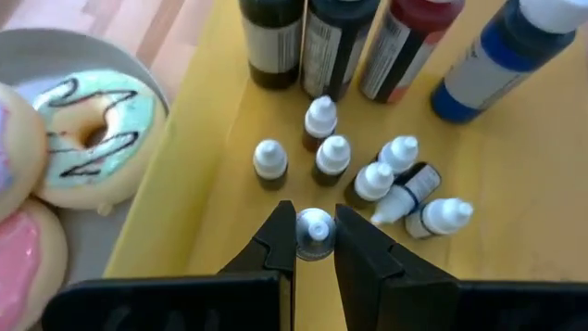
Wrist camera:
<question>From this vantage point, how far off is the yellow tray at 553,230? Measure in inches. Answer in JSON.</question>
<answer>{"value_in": 7.2}</answer>
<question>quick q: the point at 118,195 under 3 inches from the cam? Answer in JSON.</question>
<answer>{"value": false}</answer>
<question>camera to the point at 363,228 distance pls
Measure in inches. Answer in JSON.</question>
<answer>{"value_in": 3.3}</answer>
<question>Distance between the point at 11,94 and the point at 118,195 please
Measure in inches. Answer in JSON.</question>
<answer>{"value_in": 2.6}</answer>
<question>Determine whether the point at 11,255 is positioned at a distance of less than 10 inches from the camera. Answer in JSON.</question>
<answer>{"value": true}</answer>
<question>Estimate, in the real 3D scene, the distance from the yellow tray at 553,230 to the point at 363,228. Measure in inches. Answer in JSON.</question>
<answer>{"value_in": 6.9}</answer>
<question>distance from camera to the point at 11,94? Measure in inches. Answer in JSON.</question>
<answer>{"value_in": 5.6}</answer>
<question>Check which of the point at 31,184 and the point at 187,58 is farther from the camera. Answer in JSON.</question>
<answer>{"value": "point at 187,58"}</answer>
